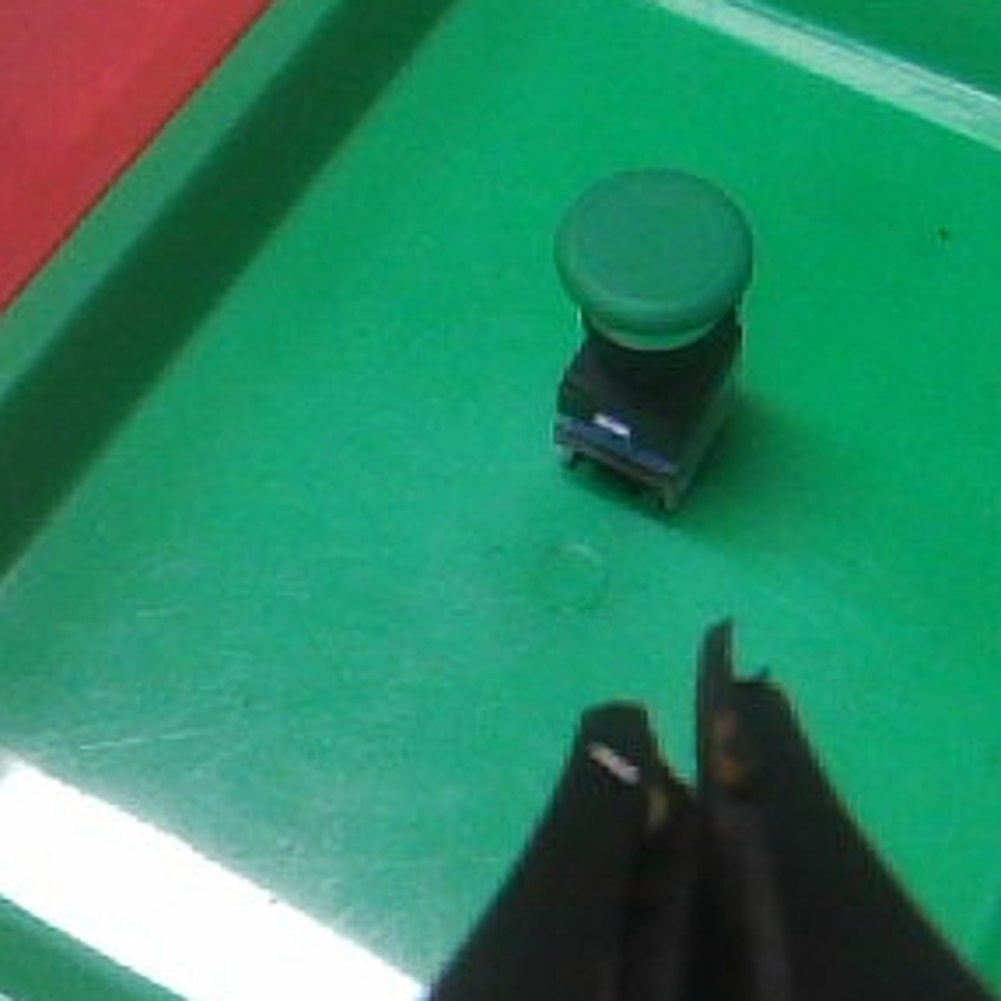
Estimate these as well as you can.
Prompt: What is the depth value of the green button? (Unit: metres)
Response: about 0.326 m

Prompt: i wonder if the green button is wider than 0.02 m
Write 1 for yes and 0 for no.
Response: 1

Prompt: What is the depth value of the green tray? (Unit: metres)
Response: about 0.346 m

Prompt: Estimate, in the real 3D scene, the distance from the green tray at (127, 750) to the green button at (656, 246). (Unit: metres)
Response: about 0.147 m

